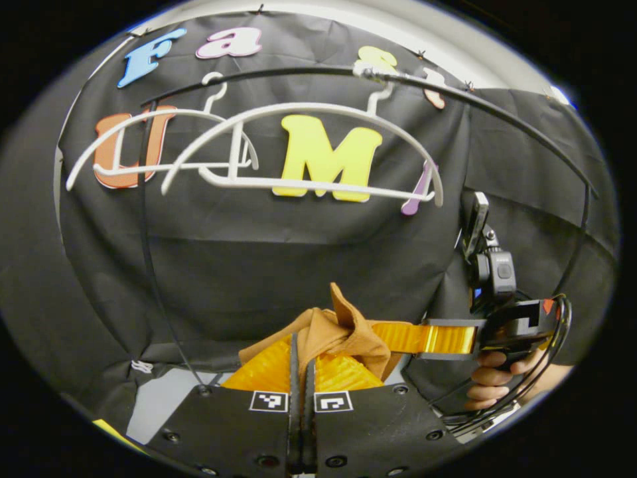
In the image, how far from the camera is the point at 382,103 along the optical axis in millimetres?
565

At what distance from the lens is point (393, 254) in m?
0.826

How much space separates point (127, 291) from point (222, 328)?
434mm

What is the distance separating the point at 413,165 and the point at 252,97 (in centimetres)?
60.3

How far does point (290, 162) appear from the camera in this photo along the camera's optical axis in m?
0.558

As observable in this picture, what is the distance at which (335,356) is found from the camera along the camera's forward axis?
0.100m

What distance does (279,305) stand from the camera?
0.742 metres

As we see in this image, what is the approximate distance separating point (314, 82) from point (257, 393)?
745 mm

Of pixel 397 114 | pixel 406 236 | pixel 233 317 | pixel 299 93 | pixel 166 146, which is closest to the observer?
pixel 166 146

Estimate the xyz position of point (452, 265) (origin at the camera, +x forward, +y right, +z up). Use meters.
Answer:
(0.862, 0.647, -0.137)

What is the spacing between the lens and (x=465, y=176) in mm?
699

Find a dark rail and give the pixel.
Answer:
[305, 72]

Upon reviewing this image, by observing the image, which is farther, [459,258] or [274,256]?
[459,258]

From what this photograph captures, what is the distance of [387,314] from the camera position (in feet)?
3.119

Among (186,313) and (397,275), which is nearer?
(186,313)

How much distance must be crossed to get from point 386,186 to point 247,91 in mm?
569

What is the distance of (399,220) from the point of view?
769mm

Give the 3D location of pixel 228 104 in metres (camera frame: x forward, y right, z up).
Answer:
(0.438, -0.241, 0.431)
